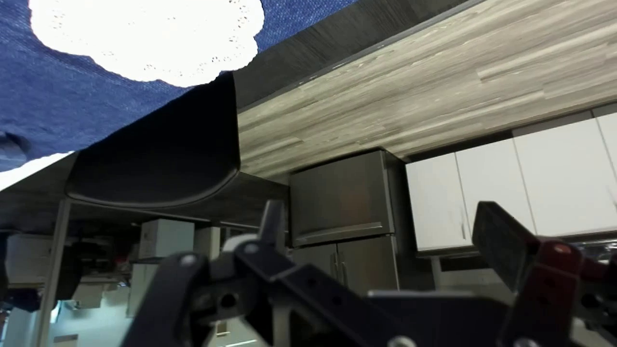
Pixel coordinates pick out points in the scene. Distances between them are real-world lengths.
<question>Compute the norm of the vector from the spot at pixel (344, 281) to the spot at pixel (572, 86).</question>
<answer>2.005 metres</answer>
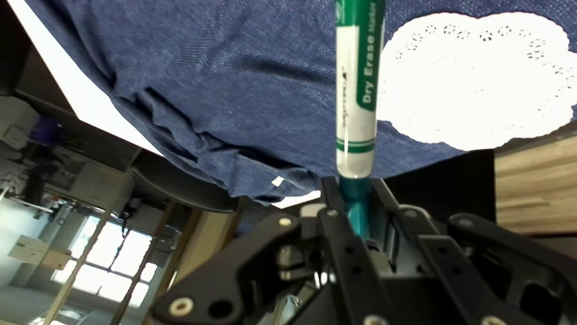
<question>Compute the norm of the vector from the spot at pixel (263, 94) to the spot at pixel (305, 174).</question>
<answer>0.287 metres</answer>
